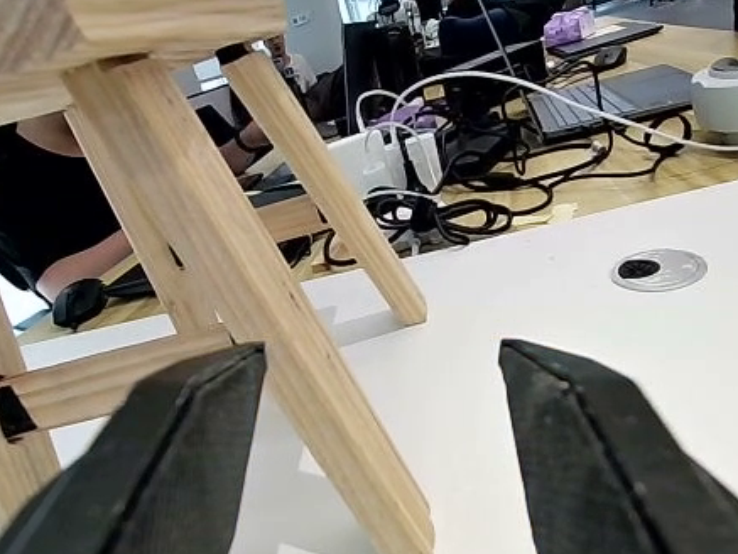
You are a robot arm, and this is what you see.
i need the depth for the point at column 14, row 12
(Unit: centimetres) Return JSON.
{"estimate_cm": 12.2}

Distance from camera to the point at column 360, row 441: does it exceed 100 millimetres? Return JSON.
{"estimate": true}

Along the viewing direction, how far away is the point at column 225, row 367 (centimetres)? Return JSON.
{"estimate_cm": 8.3}

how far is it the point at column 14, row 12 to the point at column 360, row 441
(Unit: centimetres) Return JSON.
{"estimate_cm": 15.8}

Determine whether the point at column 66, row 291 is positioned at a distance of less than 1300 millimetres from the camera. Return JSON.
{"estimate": true}

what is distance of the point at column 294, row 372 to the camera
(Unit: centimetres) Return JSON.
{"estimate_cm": 17.4}

